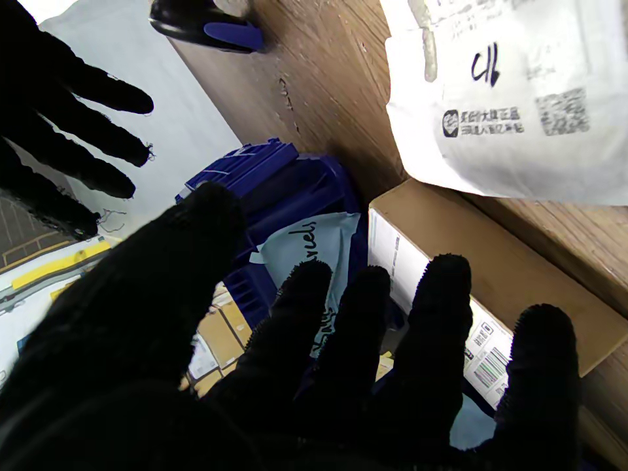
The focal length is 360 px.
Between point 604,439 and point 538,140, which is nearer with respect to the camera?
point 538,140

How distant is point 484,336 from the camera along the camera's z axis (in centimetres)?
17.4

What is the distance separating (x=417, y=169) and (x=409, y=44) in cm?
6.8

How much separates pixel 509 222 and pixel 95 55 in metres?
0.92

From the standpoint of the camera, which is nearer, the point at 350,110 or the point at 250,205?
the point at 350,110

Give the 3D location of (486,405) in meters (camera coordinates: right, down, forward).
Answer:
(0.125, 0.123, 0.253)

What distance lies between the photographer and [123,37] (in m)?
0.79

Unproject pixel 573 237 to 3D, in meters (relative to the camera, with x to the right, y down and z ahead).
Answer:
(0.116, 0.001, 0.157)

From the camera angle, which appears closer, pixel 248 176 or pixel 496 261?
pixel 496 261

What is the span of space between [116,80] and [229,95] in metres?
0.32

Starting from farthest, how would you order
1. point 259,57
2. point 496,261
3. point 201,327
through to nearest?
point 201,327 → point 259,57 → point 496,261

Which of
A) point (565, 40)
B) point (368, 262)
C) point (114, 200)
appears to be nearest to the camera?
point (565, 40)

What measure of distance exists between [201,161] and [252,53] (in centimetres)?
37.6

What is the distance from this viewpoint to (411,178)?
22.0cm

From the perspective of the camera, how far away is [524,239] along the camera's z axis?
182mm

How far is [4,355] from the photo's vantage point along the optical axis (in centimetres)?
50.8

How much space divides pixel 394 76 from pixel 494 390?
0.570ft

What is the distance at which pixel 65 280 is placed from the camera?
57.5cm

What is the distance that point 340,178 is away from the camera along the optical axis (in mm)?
301

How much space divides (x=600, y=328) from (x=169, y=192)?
26.60 inches

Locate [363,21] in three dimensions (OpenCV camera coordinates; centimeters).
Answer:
(2.8, -12.2, 20.5)

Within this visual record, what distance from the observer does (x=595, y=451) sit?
8.43 inches

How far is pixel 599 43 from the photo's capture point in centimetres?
8.8
